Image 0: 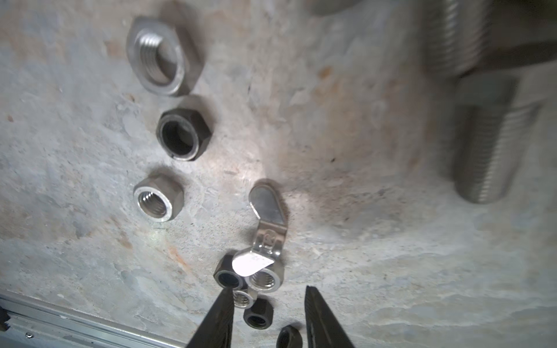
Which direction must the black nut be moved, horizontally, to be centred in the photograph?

right

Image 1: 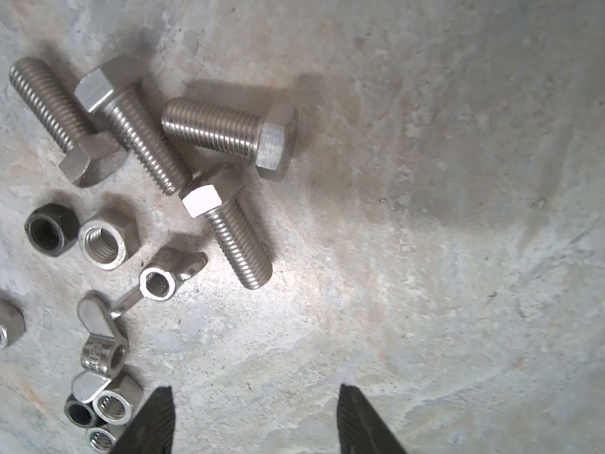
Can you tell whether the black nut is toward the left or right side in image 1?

left

